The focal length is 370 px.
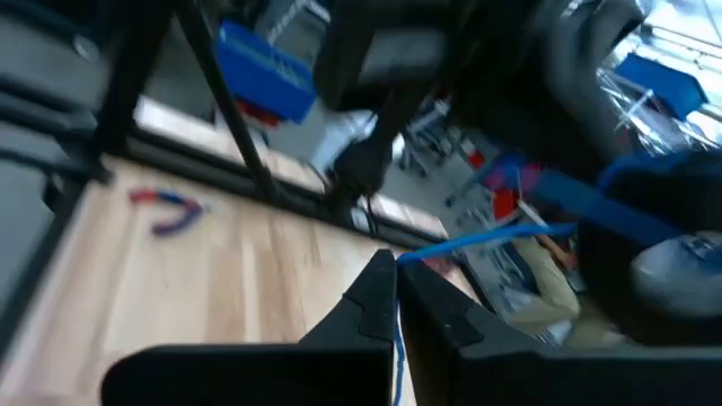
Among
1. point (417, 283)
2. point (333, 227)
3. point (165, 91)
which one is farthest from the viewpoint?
point (165, 91)

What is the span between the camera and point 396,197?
3.078 m

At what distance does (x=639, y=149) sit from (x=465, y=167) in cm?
424.4

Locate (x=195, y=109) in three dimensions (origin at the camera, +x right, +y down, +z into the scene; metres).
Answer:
(-0.992, -0.565, 2.158)

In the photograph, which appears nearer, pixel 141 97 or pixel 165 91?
pixel 141 97

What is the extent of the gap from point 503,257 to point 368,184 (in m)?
1.862

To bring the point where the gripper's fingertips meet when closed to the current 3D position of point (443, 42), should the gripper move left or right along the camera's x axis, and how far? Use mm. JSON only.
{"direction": "right", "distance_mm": 18}

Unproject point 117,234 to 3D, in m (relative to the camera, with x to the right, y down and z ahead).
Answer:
(-0.269, 0.032, 0.397)

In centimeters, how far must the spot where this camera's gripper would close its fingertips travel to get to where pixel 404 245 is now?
65.6

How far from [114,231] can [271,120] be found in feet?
5.788

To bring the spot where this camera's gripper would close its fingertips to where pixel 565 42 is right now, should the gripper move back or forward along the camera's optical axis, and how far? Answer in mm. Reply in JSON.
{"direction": "forward", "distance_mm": 21}

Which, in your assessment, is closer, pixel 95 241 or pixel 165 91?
pixel 95 241

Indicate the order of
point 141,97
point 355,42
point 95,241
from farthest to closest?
point 141,97 → point 95,241 → point 355,42

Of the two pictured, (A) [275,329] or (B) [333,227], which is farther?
(B) [333,227]

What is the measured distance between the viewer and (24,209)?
362 millimetres

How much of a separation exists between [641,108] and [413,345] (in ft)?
11.545

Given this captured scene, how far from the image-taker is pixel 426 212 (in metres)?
3.243

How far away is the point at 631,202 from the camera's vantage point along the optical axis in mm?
123

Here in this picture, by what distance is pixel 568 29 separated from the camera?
5.08 inches

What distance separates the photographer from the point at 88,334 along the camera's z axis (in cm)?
30.9

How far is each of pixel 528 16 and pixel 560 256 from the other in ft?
7.250

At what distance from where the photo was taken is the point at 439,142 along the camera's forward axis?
4093 mm

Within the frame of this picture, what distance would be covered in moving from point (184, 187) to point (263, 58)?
160.7cm

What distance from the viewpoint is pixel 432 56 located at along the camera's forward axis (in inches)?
5.13

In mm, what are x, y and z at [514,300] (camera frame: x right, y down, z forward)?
(933, 585, 2230)

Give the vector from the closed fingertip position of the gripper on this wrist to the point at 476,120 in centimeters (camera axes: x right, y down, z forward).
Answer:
(3.7, -5.4, 4.3)

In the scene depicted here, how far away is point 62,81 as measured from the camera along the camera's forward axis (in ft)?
5.504
